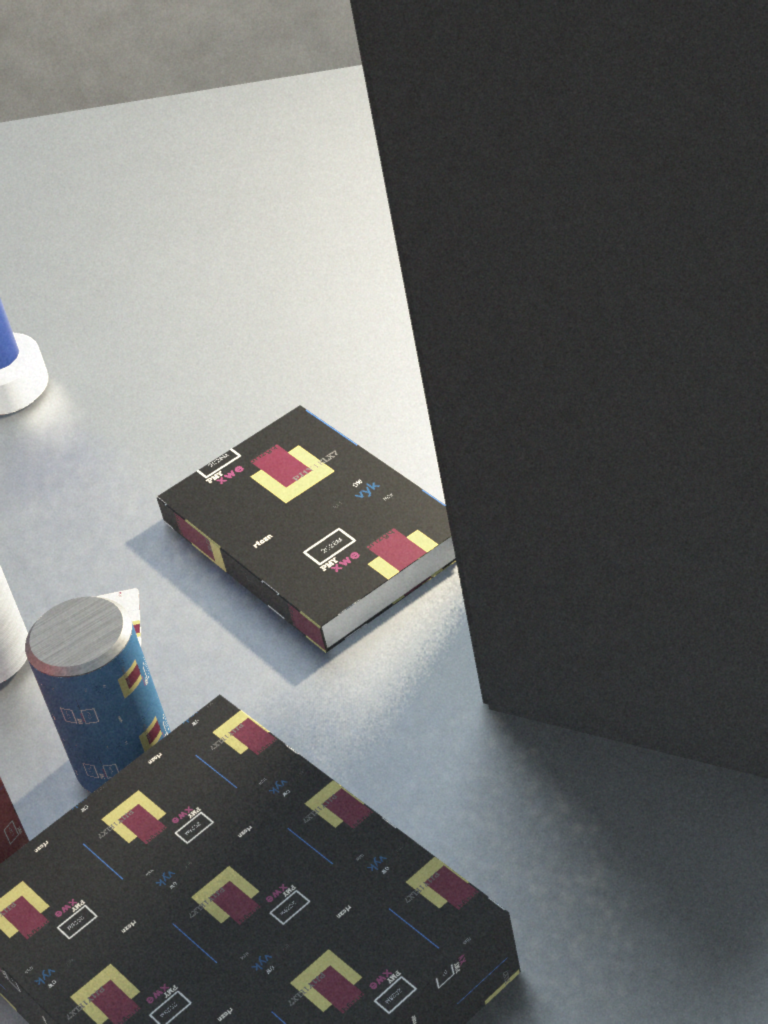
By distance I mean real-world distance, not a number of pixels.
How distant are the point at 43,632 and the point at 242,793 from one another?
15.7 centimetres

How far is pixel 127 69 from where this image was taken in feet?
11.722

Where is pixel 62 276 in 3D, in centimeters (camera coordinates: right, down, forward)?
(-27.7, -20.3, 168.5)

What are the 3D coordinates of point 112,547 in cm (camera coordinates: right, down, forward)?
(-19.6, 2.6, 141.6)

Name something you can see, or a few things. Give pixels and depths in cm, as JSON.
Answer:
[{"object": "can", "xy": [95, 686], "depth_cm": 116.6}]

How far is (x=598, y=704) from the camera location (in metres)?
1.191

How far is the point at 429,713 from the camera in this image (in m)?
1.249

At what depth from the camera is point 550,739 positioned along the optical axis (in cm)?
121.7

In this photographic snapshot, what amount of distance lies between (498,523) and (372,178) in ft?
2.220

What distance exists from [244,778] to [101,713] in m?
0.098

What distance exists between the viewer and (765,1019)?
3.443 ft

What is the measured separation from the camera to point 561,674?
46.72 inches

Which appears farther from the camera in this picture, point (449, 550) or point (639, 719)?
point (449, 550)

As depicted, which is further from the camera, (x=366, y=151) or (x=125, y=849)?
(x=366, y=151)

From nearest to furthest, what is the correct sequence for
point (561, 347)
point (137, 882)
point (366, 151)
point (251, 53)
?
1. point (561, 347)
2. point (137, 882)
3. point (366, 151)
4. point (251, 53)

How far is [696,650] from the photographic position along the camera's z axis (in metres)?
1.117

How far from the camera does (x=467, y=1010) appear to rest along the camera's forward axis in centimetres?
107.2

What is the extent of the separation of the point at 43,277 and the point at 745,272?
2.960ft
